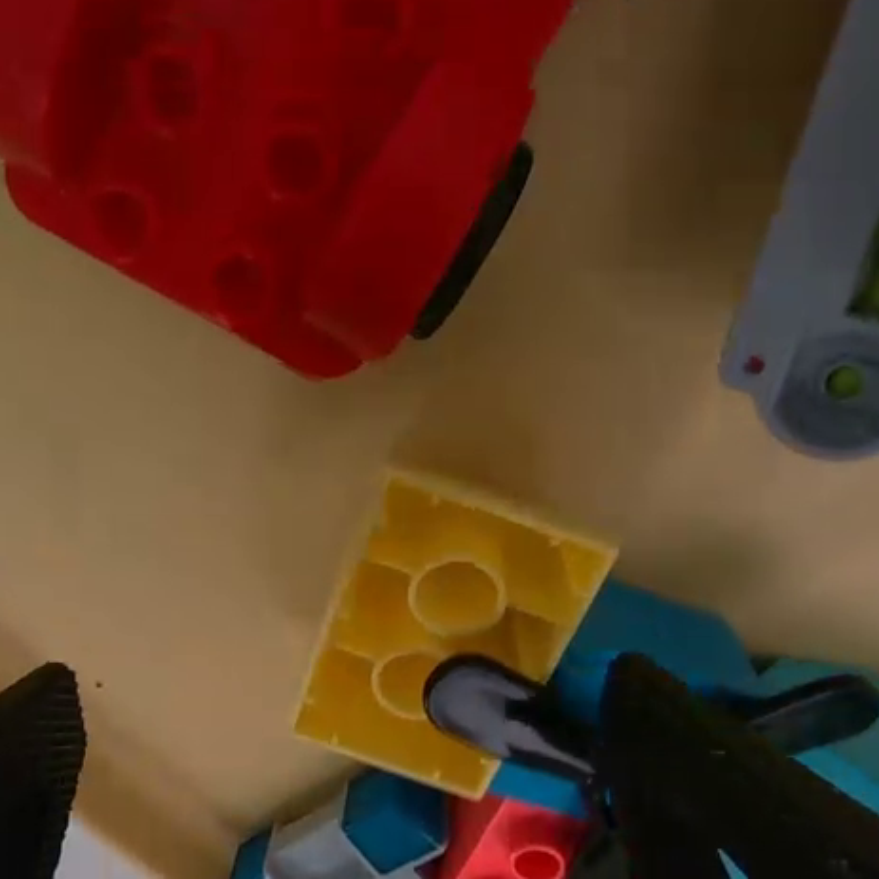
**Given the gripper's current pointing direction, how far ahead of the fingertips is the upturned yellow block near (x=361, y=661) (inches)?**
About 0.7 inches, forward only.

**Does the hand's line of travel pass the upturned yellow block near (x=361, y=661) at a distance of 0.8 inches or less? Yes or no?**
Yes.

